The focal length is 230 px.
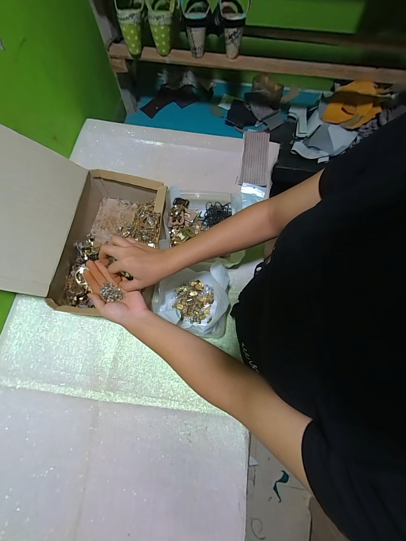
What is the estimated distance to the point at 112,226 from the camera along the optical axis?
0.634 metres

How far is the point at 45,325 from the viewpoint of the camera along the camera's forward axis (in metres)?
0.555

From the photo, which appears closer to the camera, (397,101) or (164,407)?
(164,407)

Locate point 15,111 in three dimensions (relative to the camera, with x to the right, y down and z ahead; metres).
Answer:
(-0.426, -0.360, 0.522)

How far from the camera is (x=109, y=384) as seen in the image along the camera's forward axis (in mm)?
519

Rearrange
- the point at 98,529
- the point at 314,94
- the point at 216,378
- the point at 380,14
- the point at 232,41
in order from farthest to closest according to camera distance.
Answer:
the point at 314,94
the point at 380,14
the point at 232,41
the point at 98,529
the point at 216,378

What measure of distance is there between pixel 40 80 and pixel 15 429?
806mm

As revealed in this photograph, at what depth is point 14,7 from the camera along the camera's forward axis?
48.3 cm

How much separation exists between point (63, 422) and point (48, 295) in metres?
0.280

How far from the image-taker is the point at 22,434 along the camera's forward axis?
19.23 inches

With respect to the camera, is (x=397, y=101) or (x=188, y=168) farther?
(x=397, y=101)

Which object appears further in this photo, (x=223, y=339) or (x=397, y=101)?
(x=397, y=101)

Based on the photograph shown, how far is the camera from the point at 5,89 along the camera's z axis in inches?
19.28

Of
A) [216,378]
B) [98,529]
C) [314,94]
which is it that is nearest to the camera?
[216,378]

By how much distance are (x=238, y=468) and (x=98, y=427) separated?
30.8cm

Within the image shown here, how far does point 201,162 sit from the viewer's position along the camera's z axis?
69.5 cm

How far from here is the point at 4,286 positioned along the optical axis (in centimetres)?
43.1

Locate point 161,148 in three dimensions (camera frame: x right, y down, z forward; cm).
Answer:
(-12.6, -37.0, 70.0)

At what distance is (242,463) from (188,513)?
0.452 ft

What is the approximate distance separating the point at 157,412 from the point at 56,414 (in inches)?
8.66

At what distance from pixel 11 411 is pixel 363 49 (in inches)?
56.96

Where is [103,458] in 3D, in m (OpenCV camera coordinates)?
(-0.209, 0.392, 0.481)

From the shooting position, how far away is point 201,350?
1.181ft
